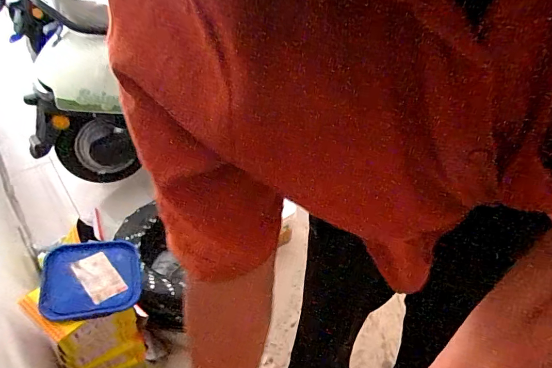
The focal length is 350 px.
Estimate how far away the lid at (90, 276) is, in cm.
82.5
